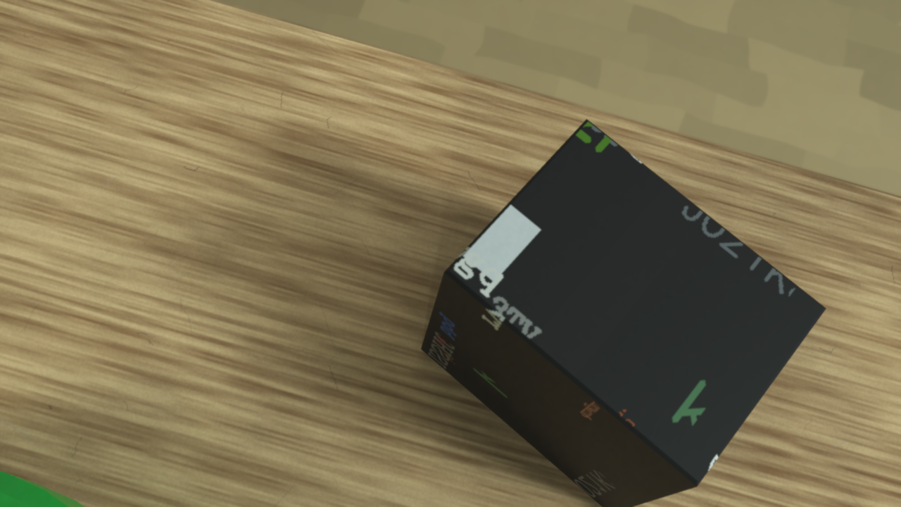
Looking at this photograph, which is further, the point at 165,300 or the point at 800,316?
the point at 165,300

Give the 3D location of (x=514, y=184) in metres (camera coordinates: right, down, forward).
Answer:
(0.020, -0.021, 0.286)

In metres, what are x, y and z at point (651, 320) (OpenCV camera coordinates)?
(0.044, 0.015, 0.201)

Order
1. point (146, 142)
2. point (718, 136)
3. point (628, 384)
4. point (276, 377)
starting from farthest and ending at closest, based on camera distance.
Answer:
1. point (718, 136)
2. point (146, 142)
3. point (276, 377)
4. point (628, 384)

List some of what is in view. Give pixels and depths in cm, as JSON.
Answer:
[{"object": "box", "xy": [616, 324], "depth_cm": 20.0}]

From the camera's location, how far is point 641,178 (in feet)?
0.700

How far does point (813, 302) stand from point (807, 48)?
3.530 feet

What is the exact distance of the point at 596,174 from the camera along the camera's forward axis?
0.697ft

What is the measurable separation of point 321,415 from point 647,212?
107mm

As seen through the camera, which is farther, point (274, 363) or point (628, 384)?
point (274, 363)

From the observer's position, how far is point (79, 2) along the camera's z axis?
0.292m

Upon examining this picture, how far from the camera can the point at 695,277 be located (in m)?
0.206

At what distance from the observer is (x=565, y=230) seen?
20.7 centimetres

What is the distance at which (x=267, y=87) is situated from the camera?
0.289 metres

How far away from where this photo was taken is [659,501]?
0.257 metres

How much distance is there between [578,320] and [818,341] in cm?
11.5

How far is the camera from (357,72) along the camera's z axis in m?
0.294

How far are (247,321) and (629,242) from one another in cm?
11.4
